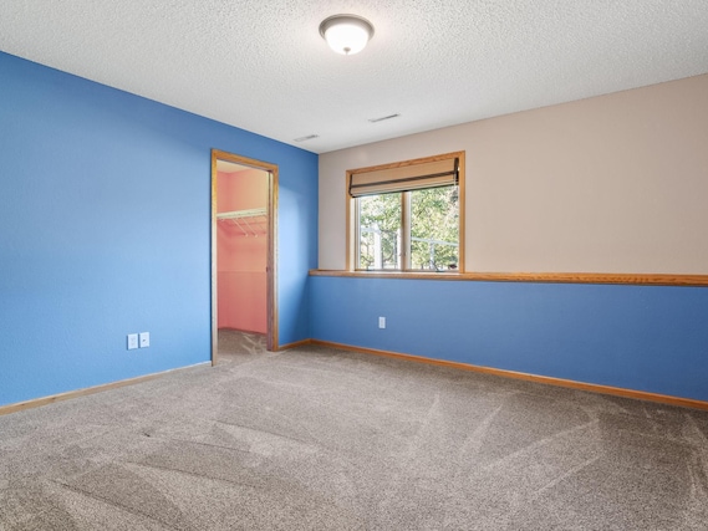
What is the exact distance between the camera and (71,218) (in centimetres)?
289

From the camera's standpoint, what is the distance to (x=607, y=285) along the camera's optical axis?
3008 millimetres

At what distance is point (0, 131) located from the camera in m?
2.57

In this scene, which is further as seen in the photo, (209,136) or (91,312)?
(209,136)

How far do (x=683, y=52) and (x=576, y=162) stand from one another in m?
0.95

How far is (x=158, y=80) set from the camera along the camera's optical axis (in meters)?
2.95

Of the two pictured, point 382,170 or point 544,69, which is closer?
point 544,69

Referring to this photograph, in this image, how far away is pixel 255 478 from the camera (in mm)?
1812

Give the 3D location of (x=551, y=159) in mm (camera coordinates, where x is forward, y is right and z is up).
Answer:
(3355, 1692, 903)

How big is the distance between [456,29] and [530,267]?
2069 mm

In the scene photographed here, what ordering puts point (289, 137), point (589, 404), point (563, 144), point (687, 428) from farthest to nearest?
point (289, 137) → point (563, 144) → point (589, 404) → point (687, 428)

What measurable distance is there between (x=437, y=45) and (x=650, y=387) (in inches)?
110

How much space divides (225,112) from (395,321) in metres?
2.60

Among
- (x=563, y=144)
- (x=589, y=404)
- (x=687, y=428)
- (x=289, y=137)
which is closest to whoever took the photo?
(x=687, y=428)

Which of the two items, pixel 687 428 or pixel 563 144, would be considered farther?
pixel 563 144

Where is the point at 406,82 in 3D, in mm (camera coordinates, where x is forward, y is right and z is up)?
(2945, 391, 1361)

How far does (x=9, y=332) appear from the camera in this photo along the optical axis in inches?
103

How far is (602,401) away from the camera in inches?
111

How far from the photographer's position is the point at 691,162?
277cm

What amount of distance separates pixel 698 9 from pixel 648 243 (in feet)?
5.01

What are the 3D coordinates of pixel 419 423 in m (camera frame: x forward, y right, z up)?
(2.43, 0.41, -0.97)

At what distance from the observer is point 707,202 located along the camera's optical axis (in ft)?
8.95

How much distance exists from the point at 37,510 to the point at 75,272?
1783 mm
